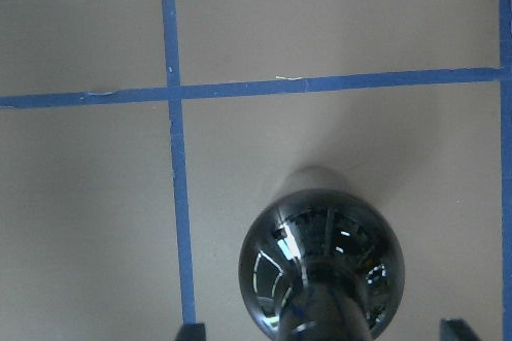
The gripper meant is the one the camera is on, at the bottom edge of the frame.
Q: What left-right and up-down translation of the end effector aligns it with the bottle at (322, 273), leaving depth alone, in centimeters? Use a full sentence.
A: In the wrist camera view, aligning the jaws with the bottle at (322, 273) takes a move of 0.2 centimetres to the right and 1.7 centimetres up.
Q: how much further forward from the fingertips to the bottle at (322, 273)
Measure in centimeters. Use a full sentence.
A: Depth-wise, along the approach, the bottle at (322, 273) lies in front of the fingers by 1.8 centimetres.
